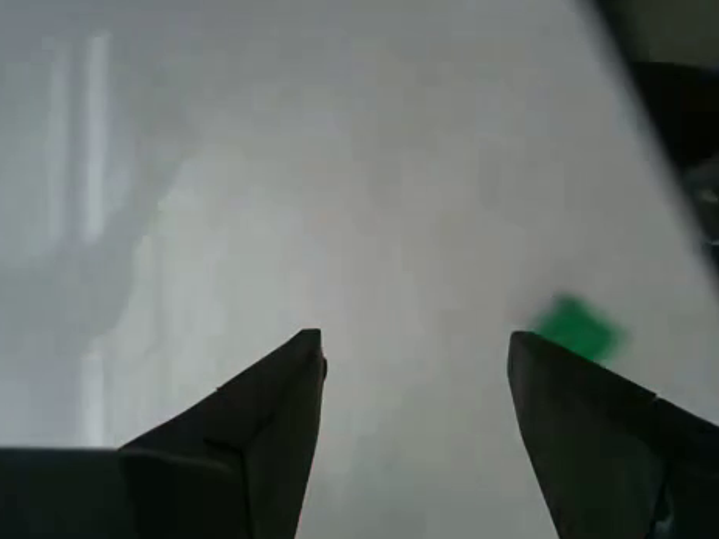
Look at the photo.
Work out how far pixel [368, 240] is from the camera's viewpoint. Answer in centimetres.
25.3 cm

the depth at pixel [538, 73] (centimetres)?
31.8 cm

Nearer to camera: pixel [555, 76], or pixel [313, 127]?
pixel [313, 127]

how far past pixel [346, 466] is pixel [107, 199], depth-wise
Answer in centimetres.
3.2 cm

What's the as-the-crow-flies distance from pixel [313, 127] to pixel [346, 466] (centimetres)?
17.5 cm

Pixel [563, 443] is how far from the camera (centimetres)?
8.1 cm

